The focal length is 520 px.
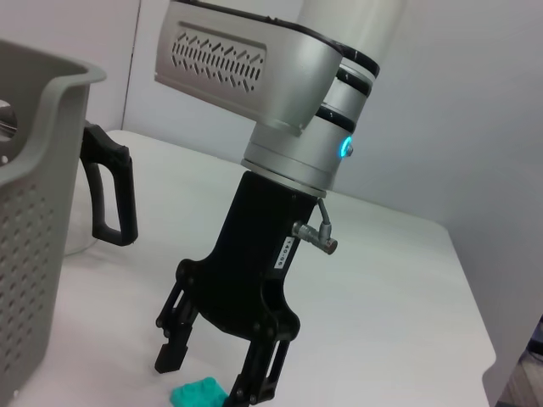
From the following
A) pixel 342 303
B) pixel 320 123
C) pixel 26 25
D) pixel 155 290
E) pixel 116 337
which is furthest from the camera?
pixel 26 25

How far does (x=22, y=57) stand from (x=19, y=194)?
11.7 centimetres

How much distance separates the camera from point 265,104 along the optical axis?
0.255 meters

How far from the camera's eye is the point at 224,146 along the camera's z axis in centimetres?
91.8

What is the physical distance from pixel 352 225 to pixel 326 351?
345 mm

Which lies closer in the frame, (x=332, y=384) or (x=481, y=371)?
(x=332, y=384)

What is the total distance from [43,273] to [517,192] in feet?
2.512

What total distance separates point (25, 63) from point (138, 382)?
0.711ft

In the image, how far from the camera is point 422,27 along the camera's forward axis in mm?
795

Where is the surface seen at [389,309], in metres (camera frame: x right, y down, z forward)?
(0.128, 0.106, 0.540)

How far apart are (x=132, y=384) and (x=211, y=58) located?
0.719 feet

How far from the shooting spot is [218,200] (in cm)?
72.0

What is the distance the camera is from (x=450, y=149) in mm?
842

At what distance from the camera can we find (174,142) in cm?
93.5

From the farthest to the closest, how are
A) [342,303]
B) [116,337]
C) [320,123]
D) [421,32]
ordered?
[421,32]
[342,303]
[116,337]
[320,123]

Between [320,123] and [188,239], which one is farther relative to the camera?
[188,239]

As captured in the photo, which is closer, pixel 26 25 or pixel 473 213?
pixel 26 25

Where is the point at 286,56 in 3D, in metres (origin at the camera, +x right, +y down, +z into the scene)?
(0.010, -0.072, 0.247)

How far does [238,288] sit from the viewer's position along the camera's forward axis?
295 mm

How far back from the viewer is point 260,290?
0.290m

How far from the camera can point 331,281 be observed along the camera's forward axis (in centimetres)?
56.7

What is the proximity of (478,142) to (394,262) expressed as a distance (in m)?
0.296

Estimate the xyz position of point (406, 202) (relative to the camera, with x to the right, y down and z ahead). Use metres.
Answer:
(0.240, -0.008, 0.884)
